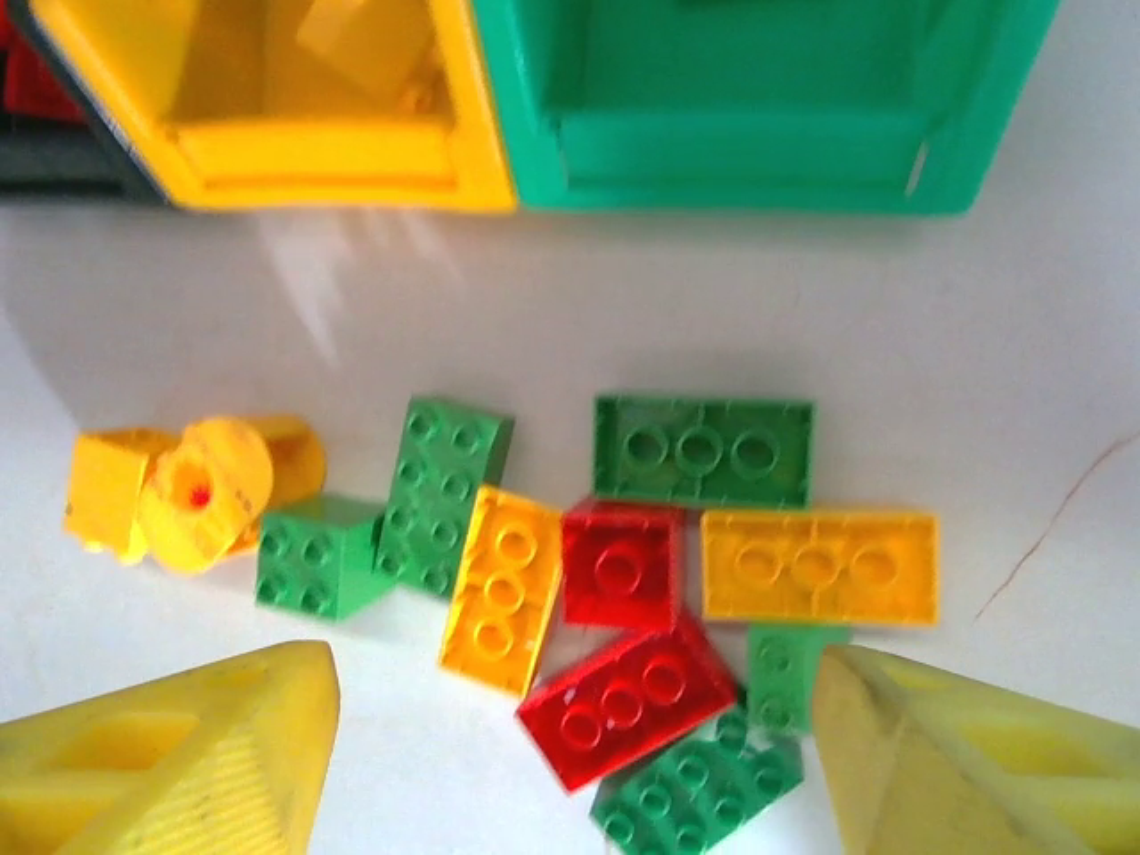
1. How far away from the viewer does the orange-yellow brick at (x=777, y=565) sit, in centimetres?
20.3
2. From end to end, how long is the orange-yellow brick at (x=777, y=565), in centimetres?
6.4
3. I'm wondering whether the orange-yellow brick at (x=777, y=565) is less wide than 7 centimeters. (yes/no)
Yes
